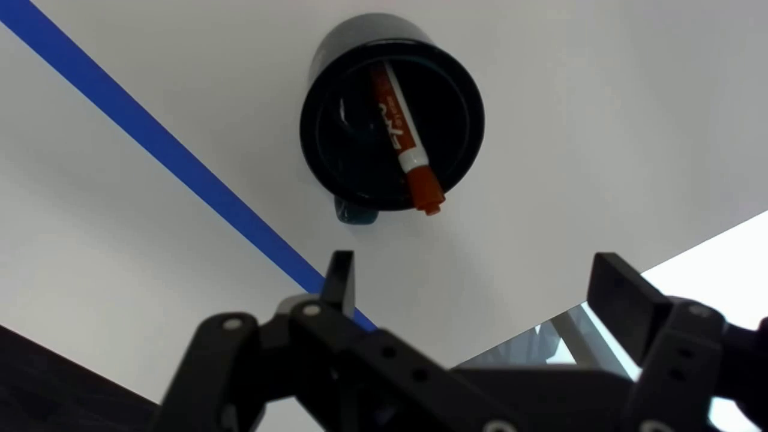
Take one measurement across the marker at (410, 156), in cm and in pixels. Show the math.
True size: about 9.5 cm
Edge pixels: (374, 69), (434, 214)
Size in pixels = sqrt((434 - 374)^2 + (214 - 69)^2) = 157 px
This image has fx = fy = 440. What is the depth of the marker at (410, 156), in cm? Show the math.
Depth = focal length * true size / size in pixels = 440 * 9.5 / 157 = 26.6 cm
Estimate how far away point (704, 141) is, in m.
0.38
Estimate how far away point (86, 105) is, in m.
0.30
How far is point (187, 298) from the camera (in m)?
0.41
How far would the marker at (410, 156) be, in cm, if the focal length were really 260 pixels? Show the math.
Depth = focal length * true size / size in pixels = 260 * 9.5 / 157 = 15.7 cm
